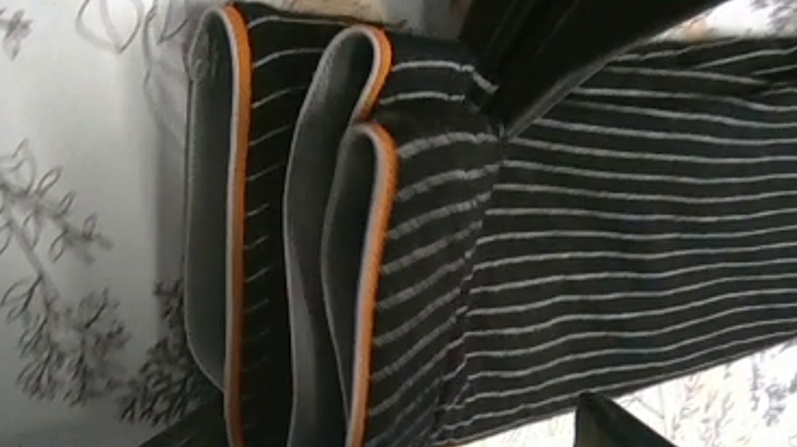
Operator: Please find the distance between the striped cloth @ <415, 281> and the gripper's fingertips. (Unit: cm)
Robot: 4.0cm.
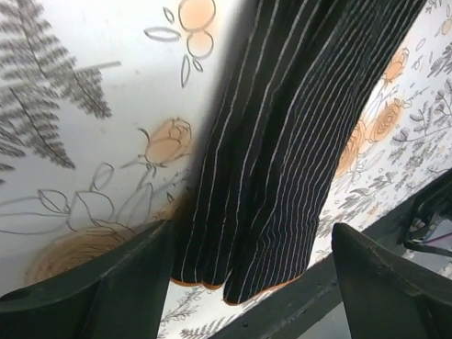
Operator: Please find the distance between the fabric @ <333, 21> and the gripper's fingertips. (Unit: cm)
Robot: 8.5cm.
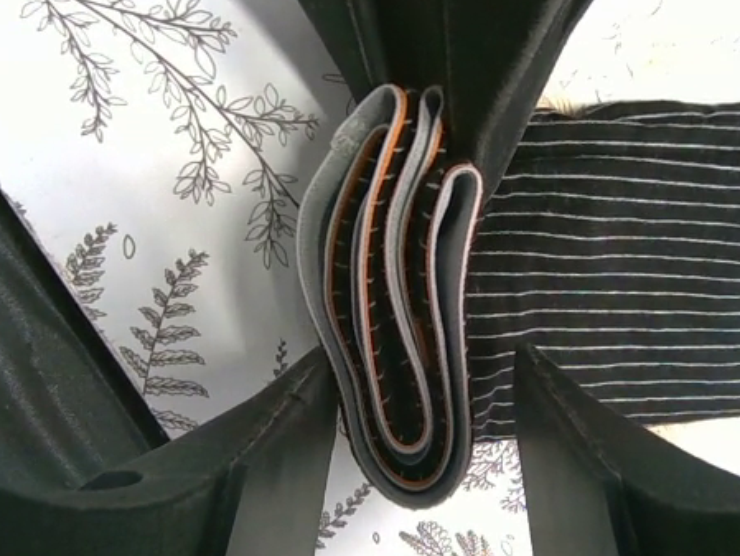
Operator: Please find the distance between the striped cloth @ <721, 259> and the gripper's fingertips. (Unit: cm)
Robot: 9.3cm.
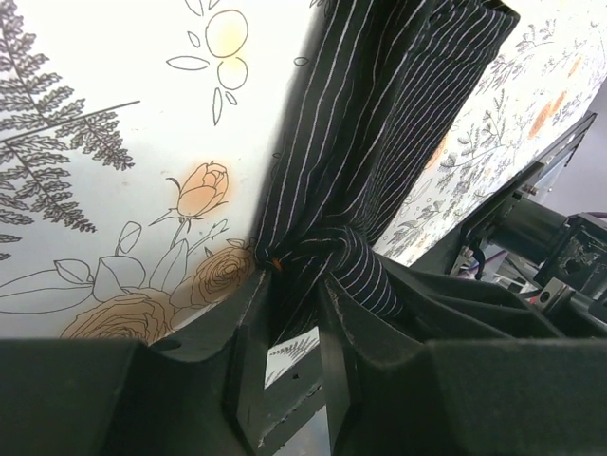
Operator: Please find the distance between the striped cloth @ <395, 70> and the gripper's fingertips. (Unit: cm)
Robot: 8.3cm.
